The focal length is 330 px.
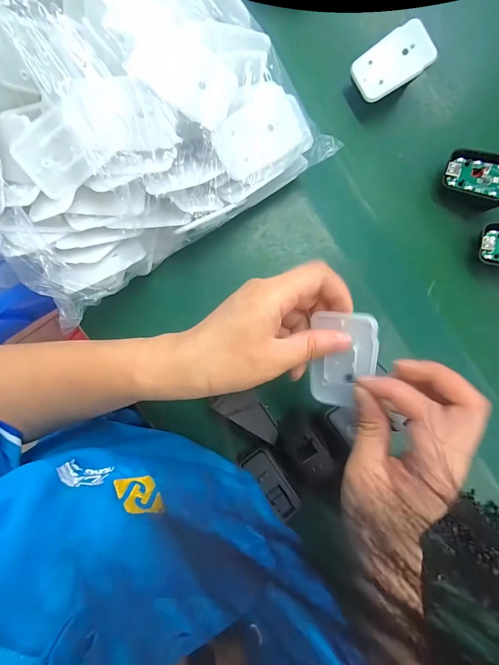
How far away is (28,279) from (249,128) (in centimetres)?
20.5

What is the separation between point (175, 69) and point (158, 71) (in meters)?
0.01

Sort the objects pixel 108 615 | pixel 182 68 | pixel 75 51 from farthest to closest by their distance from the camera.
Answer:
pixel 182 68 > pixel 75 51 > pixel 108 615

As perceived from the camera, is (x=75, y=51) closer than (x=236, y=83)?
Yes

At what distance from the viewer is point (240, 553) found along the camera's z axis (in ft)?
0.65

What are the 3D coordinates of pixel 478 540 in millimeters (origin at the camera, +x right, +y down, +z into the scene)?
(231, 210, 336)

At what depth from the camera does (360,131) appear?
0.34 metres

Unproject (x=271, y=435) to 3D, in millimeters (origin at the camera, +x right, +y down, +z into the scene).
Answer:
(19, 90, 291)

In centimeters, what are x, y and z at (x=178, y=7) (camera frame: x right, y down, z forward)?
(-4.9, -22.2, 22.8)

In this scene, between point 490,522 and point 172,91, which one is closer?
point 172,91

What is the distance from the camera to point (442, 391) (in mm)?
200

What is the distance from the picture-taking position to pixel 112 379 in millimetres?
212

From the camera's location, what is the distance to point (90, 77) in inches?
8.30

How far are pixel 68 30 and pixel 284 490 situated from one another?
36.9 centimetres

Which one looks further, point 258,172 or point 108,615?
point 258,172

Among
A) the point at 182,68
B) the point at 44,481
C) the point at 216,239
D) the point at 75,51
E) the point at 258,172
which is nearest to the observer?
the point at 44,481

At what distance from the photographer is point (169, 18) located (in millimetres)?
226

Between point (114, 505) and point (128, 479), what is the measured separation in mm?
21

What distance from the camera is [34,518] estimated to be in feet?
0.47

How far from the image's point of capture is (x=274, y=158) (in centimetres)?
27.0

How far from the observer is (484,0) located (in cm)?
44.6

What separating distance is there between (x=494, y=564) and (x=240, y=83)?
49.6 centimetres
